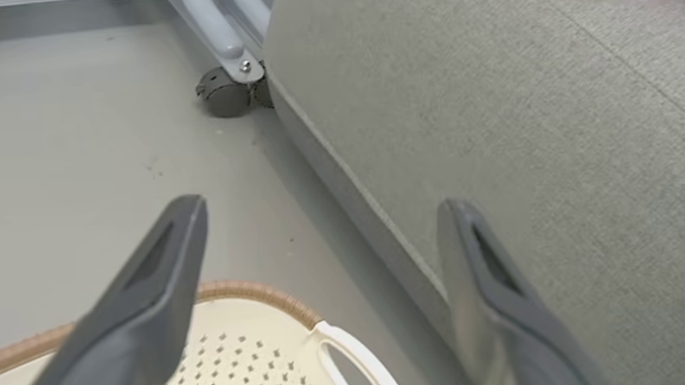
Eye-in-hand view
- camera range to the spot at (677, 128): 33.0 centimetres
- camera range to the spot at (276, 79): 58.3 centimetres
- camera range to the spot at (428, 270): 47.7 centimetres
